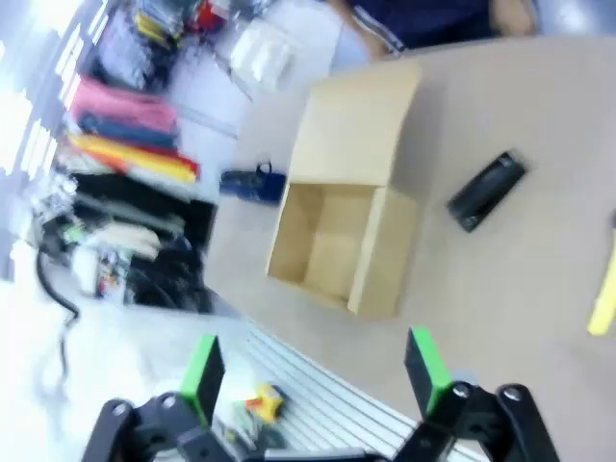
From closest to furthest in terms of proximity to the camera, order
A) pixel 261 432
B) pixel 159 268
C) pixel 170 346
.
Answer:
pixel 261 432
pixel 170 346
pixel 159 268

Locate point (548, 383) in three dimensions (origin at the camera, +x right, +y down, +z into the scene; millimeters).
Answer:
(279, 172, 314)

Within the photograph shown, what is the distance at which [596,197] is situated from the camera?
1.018 ft

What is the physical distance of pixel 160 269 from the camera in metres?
2.625

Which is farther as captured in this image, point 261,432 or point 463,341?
point 261,432

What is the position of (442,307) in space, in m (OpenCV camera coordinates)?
(0.184, 0.099, 0.453)

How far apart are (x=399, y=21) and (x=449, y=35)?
0.352 ft

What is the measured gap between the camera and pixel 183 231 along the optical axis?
204.6cm

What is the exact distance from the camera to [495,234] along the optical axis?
412 mm

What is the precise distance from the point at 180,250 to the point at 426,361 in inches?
104.42

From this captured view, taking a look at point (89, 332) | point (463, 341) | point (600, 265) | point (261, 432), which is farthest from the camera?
point (89, 332)

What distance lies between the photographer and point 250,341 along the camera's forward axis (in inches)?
40.66

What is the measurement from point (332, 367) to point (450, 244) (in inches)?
11.69

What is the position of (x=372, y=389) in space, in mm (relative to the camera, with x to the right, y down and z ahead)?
(101, 242, 511)

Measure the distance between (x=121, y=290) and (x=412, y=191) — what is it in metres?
3.010

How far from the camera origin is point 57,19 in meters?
2.884

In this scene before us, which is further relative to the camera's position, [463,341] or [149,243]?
[149,243]

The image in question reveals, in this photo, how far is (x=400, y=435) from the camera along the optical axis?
0.582 m

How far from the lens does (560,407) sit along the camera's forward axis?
0.293 metres

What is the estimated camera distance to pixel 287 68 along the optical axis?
2.571m

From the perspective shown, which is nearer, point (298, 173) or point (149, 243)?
point (298, 173)

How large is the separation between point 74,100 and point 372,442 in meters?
2.069

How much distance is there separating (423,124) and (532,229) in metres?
0.253
